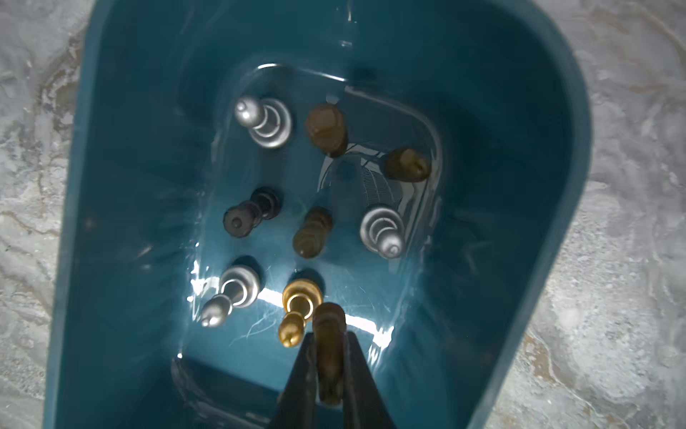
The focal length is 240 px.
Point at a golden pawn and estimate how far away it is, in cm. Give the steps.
Position in the image: (301, 295)
Edges: (279, 339), (311, 281)
Size in the image = √((311 − 279)² + (339 − 281)²) = 66 px
True size ≈ 3.4 cm
Depth = focal length × true size ÷ size in the image = 240 × 3.4 ÷ 66 = 12.4 cm
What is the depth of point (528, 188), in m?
0.088
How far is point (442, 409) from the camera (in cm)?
10.2
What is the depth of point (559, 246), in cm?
7.7
